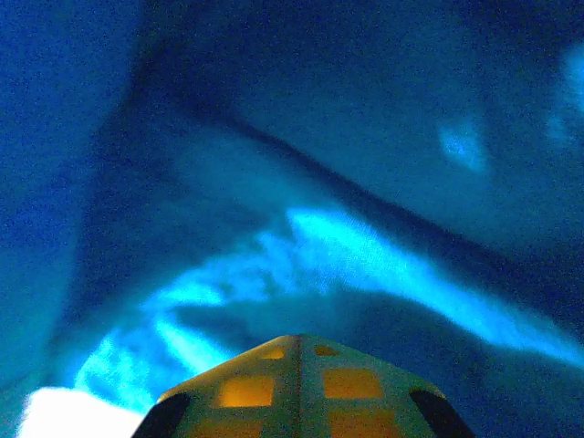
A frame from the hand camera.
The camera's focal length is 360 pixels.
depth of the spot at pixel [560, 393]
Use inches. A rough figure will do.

Roughly 4 inches.

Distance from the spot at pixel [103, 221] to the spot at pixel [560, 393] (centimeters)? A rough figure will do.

Roughly 17 centimeters.

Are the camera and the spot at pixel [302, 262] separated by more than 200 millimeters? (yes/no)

No.

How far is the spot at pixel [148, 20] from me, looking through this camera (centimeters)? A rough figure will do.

Roughly 15 centimeters.

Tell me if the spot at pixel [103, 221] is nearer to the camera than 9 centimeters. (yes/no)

No.

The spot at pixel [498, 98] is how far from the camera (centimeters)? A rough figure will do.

Roughly 11 centimeters.

